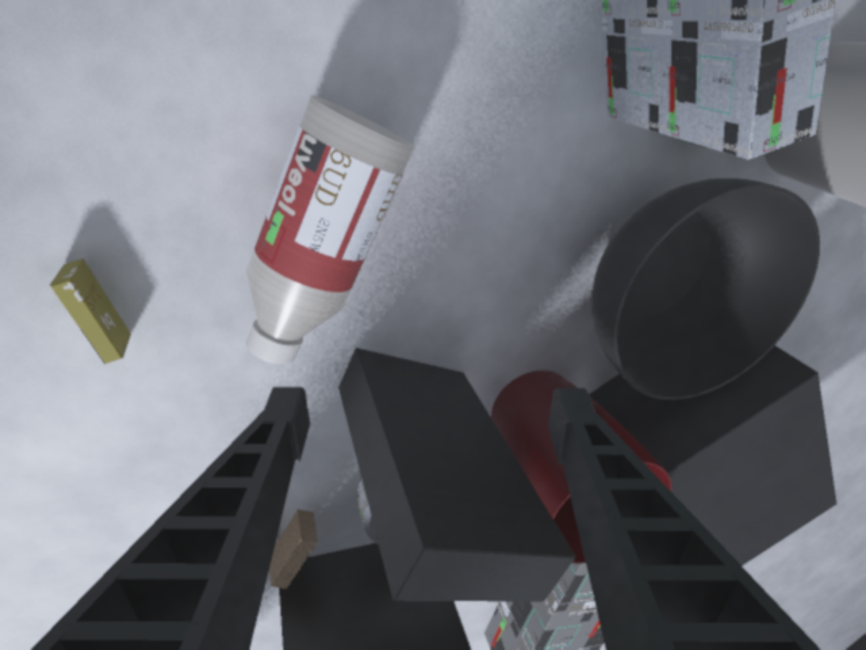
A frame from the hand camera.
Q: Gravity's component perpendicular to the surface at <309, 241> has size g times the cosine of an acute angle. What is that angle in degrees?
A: 19
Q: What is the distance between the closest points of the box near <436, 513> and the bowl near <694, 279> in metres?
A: 0.088
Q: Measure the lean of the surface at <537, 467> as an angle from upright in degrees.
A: 2
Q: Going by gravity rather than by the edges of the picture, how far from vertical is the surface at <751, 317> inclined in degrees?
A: 14
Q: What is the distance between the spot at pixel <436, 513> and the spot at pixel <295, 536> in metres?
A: 0.203
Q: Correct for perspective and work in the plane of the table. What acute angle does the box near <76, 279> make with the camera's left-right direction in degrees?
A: 78
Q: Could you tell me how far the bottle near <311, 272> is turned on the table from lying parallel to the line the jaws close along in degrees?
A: 63
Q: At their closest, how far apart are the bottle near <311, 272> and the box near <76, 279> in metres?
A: 0.064
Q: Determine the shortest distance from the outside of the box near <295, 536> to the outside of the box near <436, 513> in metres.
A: 0.117
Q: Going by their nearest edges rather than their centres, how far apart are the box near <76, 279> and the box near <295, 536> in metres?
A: 0.190
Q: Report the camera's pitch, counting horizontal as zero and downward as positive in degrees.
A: 56
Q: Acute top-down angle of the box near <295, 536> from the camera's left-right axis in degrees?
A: 57
